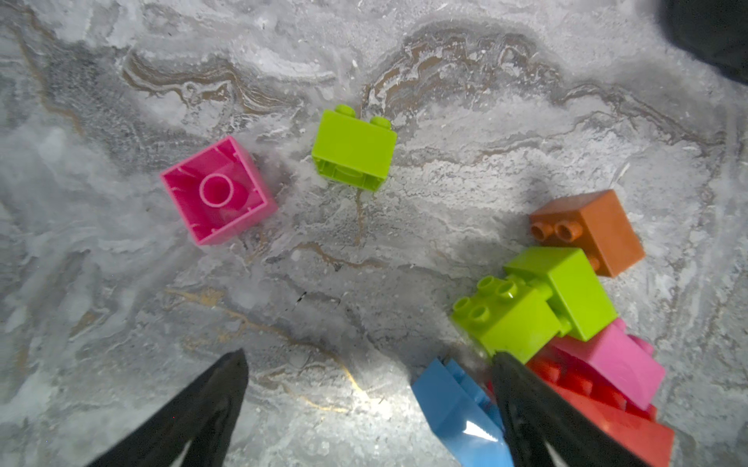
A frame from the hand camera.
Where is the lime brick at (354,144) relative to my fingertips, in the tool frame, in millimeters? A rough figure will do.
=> Left 6 mm, up 66 mm and forward 45 mm.
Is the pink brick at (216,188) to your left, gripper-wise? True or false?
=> True.
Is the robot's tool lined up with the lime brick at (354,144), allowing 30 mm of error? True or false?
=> False.
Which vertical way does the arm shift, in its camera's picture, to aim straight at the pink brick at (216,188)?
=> Up.
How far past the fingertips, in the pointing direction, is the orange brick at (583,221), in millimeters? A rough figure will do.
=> 39 mm.
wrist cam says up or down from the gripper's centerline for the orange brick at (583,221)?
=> Up.
